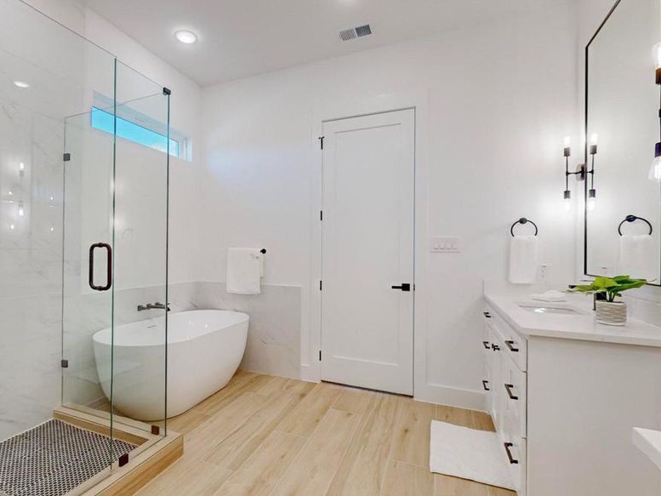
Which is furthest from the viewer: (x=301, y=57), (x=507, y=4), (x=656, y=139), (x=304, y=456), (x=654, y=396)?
(x=301, y=57)

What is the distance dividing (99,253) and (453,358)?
2617mm

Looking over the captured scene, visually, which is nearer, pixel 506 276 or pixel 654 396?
pixel 654 396

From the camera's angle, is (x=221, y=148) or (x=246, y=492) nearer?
(x=246, y=492)

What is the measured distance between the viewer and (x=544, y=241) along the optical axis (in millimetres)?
2103

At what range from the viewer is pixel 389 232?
2.53 metres

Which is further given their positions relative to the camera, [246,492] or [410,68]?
[410,68]

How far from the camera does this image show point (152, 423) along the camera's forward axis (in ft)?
6.89

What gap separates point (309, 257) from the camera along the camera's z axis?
282 cm

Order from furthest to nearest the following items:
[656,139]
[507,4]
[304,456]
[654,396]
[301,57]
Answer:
[301,57] → [507,4] → [304,456] → [656,139] → [654,396]

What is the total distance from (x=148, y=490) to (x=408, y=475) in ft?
4.20

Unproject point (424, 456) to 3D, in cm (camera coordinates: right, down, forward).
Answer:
(54, 119, 175)

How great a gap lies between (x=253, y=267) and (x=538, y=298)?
7.47ft

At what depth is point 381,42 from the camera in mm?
2554

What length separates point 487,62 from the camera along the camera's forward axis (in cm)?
228

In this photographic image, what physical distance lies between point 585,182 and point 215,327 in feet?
10.1

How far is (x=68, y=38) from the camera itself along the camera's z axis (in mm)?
2186

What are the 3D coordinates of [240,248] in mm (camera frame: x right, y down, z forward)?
(-855, 1, 3090)

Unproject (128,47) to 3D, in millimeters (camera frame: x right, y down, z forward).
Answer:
(-1597, -1594, 2623)

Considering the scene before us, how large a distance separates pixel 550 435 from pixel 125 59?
3635 millimetres

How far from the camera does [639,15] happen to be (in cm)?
144

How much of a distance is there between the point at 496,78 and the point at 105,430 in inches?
135

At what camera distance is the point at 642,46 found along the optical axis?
1410 millimetres
